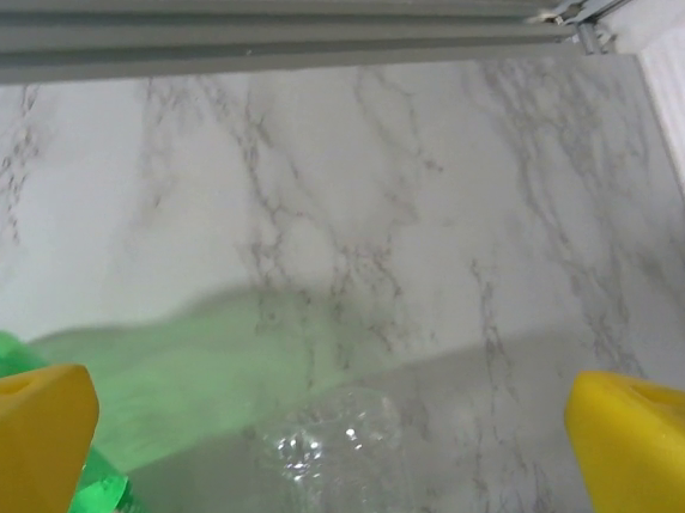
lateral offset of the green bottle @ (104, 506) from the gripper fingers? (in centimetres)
Seen from the wrist camera, the green bottle @ (104, 506) is offset from the fingertips by 7.6 centimetres to the left.
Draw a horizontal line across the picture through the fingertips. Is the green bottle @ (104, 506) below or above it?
The green bottle @ (104, 506) appears below the fingertips in the picture.
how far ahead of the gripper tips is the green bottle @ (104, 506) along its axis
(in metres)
The green bottle @ (104, 506) lies ahead of the gripper tips, along the gripper axis, by 0.024 metres.
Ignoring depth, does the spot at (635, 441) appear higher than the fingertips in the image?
No.
